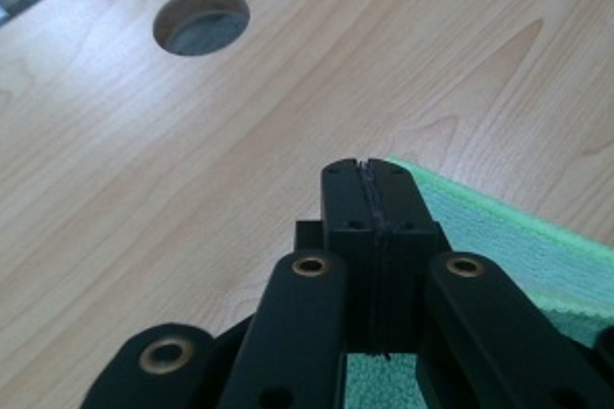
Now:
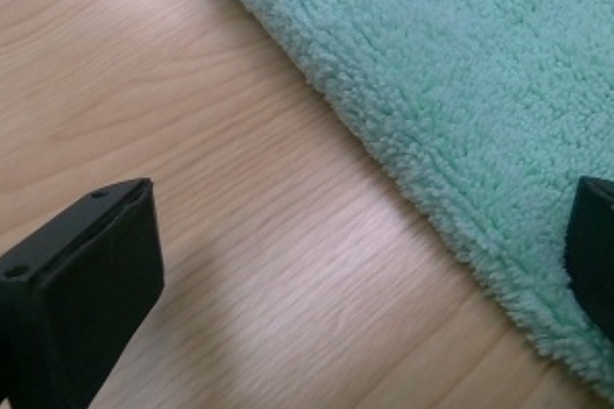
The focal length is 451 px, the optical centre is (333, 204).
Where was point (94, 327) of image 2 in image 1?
on the gripper
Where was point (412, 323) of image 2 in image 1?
out of view
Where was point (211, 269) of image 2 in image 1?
out of view
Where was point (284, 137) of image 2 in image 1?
out of view
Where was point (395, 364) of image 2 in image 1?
out of view
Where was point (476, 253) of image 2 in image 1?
out of view
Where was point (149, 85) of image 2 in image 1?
out of view
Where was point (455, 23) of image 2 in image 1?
out of view
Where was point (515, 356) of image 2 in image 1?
out of view
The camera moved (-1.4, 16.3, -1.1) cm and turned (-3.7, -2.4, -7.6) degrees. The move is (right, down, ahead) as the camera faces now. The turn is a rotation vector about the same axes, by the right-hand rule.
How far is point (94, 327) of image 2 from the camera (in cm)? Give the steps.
Same point in image 1: it moves with the camera, so can't triangulate
Estimated depth ~ 7.0 cm
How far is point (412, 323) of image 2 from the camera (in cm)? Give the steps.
Same point in image 1: out of view, so can't triangulate
Estimated depth ~ 9.8 cm
